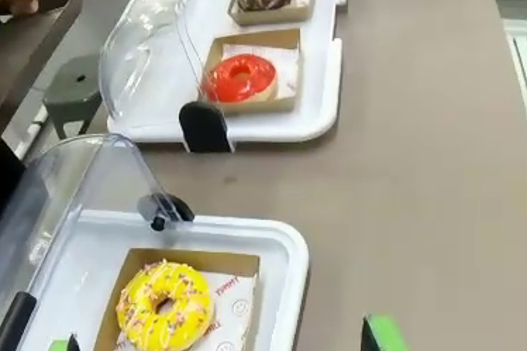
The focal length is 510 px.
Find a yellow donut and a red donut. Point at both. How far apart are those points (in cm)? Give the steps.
Yellow donut: at (171, 330), depth ≈ 44.8 cm
Red donut: at (243, 76), depth ≈ 65.3 cm
Offset in the image plane ≈ 28.2 cm
Depth offset = 65.3 - 44.8 = 20.5 cm
Straight-line distance = √(offset in the image plane² + depth offset²) = √(28.2² + 20.5²) = 34.9 cm
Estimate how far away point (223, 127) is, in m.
0.591
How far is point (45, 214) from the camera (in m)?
0.568
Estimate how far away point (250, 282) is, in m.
0.488
